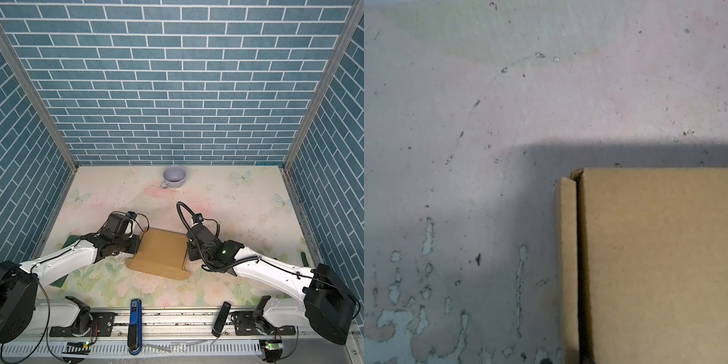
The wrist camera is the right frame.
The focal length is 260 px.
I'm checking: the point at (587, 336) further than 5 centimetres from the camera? yes
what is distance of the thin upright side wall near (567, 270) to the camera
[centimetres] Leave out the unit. 9.7
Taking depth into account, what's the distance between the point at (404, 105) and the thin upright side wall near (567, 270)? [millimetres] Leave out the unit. 112
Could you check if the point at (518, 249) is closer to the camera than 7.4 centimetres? no
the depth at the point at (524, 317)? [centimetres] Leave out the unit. 12.5
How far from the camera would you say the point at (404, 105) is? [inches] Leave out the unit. 5.6
